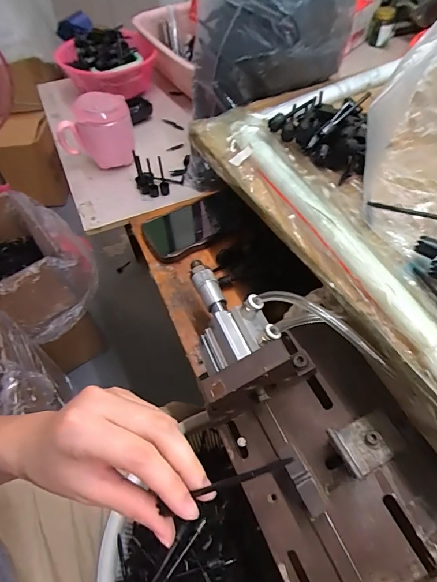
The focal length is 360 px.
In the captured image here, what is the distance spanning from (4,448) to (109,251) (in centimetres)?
130.5

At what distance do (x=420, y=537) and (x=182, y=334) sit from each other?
27.3 centimetres

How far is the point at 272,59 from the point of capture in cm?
42.3

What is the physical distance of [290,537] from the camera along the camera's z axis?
0.922 ft

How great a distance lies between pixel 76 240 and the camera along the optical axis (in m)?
1.073

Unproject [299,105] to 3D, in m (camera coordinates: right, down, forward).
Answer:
(0.089, -0.204, 0.396)

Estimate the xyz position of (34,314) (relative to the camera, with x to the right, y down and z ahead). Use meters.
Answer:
(-0.433, 0.056, 0.867)

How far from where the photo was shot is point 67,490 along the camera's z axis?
217mm

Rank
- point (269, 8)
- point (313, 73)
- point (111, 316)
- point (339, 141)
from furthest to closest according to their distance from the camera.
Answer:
point (111, 316), point (313, 73), point (269, 8), point (339, 141)

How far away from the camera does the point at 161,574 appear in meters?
0.375

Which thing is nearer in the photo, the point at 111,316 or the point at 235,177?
the point at 235,177

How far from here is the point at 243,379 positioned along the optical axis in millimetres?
277

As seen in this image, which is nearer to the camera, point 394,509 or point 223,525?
point 394,509

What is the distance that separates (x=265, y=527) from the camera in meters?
0.288

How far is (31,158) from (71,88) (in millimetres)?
820

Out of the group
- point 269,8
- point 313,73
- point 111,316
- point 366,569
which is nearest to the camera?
point 366,569

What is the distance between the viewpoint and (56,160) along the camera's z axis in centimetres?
138.7

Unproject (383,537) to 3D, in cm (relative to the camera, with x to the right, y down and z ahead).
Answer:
(11.9, 17.8, 26.2)

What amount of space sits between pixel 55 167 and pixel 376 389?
146.2cm

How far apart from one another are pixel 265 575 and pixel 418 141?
0.481 meters

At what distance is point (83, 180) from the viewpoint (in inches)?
23.46

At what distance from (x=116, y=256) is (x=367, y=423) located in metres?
1.321

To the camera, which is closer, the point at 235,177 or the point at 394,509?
the point at 394,509
